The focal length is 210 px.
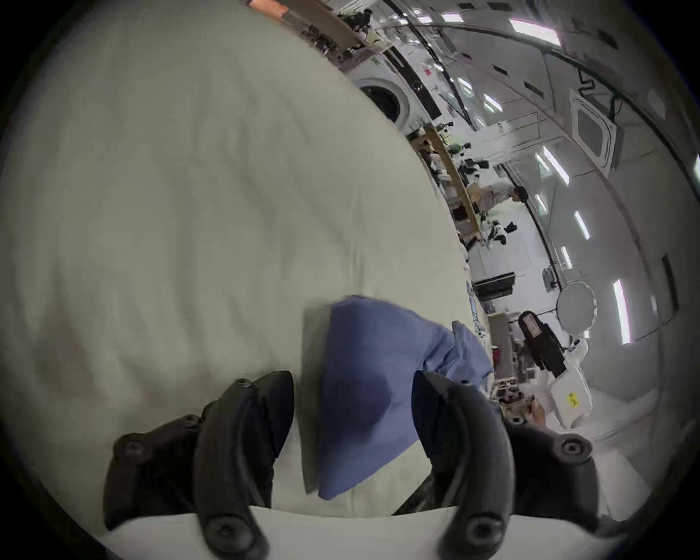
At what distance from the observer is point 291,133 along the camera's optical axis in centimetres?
16.5

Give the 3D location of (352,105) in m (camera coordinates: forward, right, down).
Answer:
(0.360, 0.004, -0.393)

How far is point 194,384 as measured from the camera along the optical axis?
6.6cm

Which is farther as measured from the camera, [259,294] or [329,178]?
[329,178]

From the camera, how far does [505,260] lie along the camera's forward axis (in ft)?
13.231

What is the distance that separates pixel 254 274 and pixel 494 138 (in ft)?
24.393

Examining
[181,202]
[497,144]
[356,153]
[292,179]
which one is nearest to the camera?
[181,202]

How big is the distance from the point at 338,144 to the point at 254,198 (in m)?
0.178

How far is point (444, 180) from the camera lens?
3.882m

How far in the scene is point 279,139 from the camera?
150 millimetres

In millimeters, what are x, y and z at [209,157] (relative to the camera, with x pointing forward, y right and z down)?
(95, -88, -77)

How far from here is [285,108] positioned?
0.168 m

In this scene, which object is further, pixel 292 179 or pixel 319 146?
pixel 319 146

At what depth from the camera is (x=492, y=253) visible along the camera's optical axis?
4181 millimetres

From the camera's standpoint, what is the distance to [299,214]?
5.73 inches

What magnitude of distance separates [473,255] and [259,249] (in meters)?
5.281

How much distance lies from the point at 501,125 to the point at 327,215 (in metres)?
7.803

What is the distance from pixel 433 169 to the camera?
155.47 inches

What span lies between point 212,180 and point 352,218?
0.443 ft

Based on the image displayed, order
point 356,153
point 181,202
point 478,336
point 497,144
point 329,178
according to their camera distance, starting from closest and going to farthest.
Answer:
point 181,202 < point 329,178 < point 356,153 < point 478,336 < point 497,144

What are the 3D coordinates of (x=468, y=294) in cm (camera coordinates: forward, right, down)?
(79.2, 50.1, 6.0)

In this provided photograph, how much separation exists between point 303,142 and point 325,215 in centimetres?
8.7
